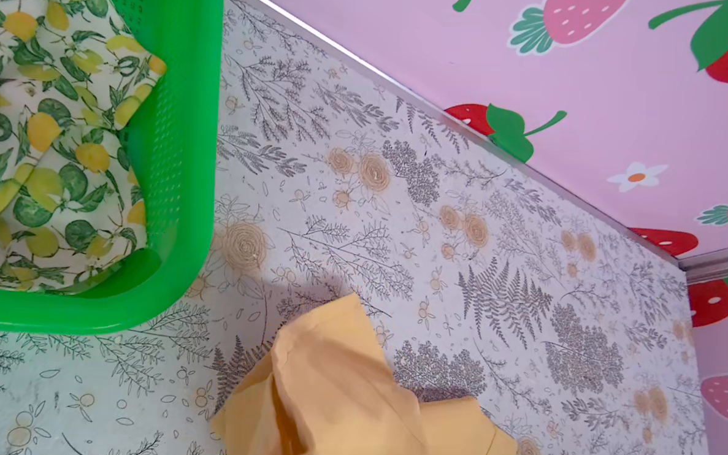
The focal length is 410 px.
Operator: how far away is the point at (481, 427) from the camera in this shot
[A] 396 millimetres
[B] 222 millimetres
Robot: [A] 396 millimetres
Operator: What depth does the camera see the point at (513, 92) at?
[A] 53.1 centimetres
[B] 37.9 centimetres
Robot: [A] 53.1 centimetres
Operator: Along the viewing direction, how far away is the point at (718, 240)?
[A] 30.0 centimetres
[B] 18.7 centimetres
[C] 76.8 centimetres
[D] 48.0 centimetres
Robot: [C] 76.8 centimetres
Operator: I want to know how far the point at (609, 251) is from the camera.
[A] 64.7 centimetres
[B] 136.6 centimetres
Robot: [A] 64.7 centimetres
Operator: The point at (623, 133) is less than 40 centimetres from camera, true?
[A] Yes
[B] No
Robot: [B] No
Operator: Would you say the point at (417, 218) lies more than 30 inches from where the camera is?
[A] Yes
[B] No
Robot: [B] No
